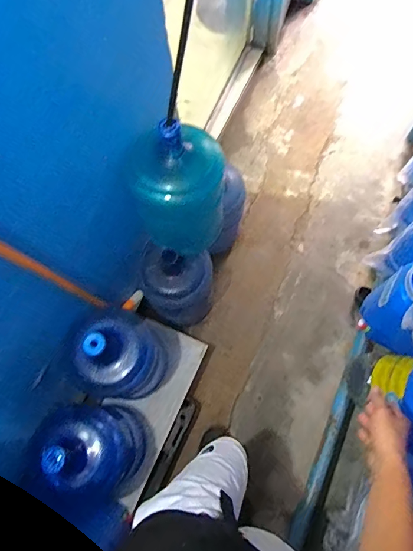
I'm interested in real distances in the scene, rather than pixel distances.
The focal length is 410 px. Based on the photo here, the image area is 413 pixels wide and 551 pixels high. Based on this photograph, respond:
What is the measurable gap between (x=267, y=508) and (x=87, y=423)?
27.02 inches

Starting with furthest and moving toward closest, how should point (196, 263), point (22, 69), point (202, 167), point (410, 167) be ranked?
1. point (410, 167)
2. point (196, 263)
3. point (202, 167)
4. point (22, 69)

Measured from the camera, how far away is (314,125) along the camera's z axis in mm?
1885

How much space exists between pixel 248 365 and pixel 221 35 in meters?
1.53

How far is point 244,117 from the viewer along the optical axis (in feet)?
6.20

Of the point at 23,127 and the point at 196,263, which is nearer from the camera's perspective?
the point at 23,127

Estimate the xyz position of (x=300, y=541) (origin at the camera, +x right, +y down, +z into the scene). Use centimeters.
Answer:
(27.3, 77.7, 119.1)

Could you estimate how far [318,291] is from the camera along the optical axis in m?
1.69

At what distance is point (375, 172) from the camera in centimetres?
179.4

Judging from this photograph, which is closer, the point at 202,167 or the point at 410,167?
the point at 202,167

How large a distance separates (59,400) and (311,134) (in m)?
1.53

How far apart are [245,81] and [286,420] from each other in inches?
59.92

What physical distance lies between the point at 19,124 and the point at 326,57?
1.78m

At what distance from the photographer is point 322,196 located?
1777mm

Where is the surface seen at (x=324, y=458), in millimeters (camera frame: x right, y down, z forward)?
(370, 571, 1275)

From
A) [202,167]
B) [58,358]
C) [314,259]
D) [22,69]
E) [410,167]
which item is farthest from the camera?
[314,259]

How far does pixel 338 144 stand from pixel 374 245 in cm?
49.6

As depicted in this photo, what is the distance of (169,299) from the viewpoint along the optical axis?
131.7cm

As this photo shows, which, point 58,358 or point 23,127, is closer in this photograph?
point 23,127

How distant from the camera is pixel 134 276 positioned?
1284 mm

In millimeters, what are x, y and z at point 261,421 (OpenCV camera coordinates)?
(196, 525, 1466)

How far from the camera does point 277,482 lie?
1.39 metres

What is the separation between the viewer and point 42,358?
108.2 cm
